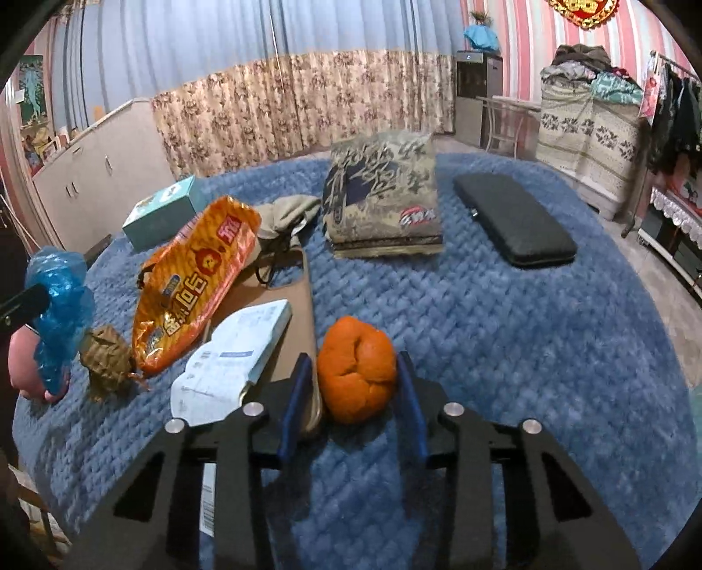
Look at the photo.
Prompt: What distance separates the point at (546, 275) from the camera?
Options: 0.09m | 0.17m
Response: 0.17m

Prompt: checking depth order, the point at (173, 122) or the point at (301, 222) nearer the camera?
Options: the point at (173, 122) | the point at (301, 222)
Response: the point at (301, 222)

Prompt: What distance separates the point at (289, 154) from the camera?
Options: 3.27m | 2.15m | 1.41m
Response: 2.15m

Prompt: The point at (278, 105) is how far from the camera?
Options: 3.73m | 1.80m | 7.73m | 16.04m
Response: 1.80m

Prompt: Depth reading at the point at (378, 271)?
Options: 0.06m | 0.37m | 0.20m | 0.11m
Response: 0.20m

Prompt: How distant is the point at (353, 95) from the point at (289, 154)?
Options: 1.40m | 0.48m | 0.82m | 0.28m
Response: 0.82m

